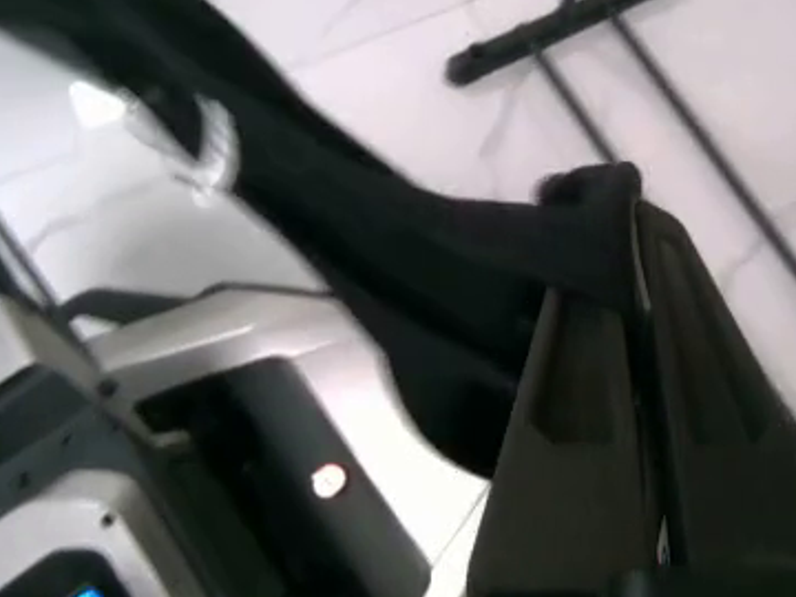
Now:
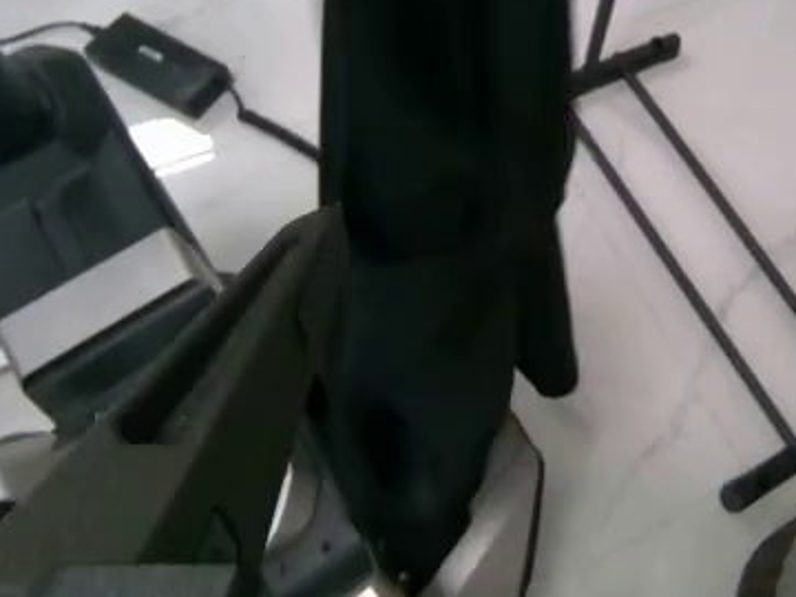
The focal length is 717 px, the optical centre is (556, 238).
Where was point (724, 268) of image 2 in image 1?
[723, 235]
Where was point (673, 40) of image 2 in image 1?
out of view
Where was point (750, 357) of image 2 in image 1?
[754, 340]
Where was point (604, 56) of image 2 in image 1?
out of view
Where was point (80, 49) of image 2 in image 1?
out of view
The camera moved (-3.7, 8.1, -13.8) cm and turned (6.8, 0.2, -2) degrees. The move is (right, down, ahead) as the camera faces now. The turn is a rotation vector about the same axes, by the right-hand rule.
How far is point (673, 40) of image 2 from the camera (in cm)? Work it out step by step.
In image 1: out of view, so can't triangulate
Depth by eye ~ 131.7 cm
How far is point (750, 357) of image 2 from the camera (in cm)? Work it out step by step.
In image 1: (754, 340)
Lens distortion: small
Corrected for the turn = (754, 340) rotated by (-6.8, -0.2, 2) degrees = (751, 436)
Disparity in y = 436 - 357 = 79 px
Pixels from centre = 436 - 238 = 198 px
Depth = (focal length * move down - pixels from centre * move ahead) / disparity = (717 * 8.1 - 198 * (-13.8)) / 79 = (5807.7 - (-2732.4)) / 79 = 8540.1 / 79 = 108.1 cm
